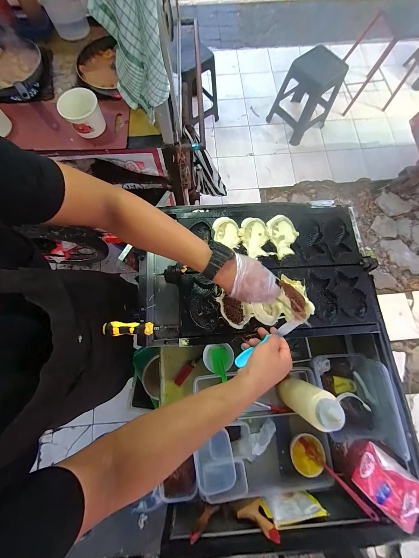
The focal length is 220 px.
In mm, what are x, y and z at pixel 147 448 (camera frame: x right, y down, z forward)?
(-97, 261, 363)

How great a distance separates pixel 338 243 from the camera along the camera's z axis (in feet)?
2.014

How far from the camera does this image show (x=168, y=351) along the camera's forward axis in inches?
28.42

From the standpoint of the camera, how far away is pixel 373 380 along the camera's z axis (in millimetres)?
621

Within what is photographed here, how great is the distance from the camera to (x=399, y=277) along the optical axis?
60.93 inches

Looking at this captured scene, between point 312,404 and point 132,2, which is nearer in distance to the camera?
point 132,2

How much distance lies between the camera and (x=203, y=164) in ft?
3.450

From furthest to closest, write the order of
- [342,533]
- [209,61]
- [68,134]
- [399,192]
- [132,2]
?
[399,192], [209,61], [68,134], [342,533], [132,2]

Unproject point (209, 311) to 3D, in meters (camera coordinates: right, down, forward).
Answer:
(-0.001, 0.079, 0.565)

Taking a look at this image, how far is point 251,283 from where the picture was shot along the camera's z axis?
0.428 m

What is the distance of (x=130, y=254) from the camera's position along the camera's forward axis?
0.812m

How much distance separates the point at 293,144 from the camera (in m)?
1.646

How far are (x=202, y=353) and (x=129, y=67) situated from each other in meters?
0.717

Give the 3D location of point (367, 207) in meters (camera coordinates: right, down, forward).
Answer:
(1.213, -0.560, 1.644)

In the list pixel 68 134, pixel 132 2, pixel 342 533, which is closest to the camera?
pixel 132 2

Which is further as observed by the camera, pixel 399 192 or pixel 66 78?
pixel 399 192

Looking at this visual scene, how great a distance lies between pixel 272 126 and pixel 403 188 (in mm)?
1083

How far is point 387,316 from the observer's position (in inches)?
57.66

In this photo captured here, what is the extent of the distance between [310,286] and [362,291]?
0.455 feet

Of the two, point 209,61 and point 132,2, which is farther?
point 209,61

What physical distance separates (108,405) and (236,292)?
64.6cm

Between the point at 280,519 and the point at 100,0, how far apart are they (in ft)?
3.370

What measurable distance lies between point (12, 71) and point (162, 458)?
1.132 metres
